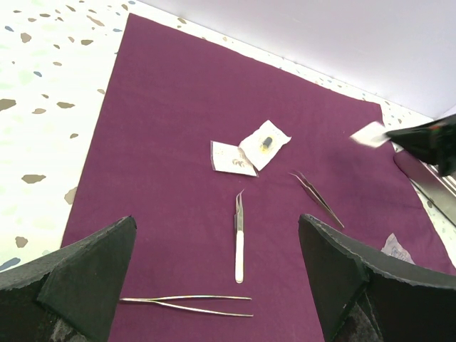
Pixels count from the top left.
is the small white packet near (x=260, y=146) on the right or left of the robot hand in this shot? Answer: right
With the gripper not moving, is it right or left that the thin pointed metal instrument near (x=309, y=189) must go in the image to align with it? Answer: left
